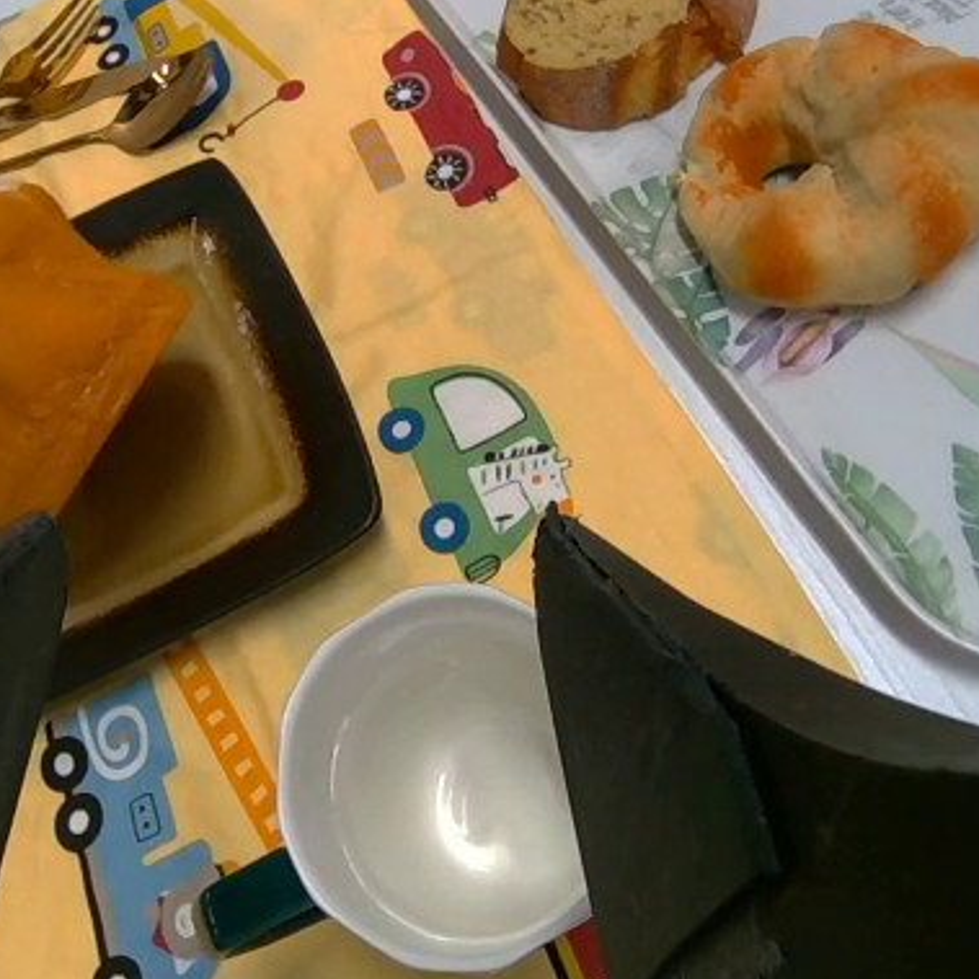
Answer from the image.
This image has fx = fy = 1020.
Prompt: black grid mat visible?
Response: No.

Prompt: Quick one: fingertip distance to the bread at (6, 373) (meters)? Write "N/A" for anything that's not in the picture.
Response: 0.187 metres.

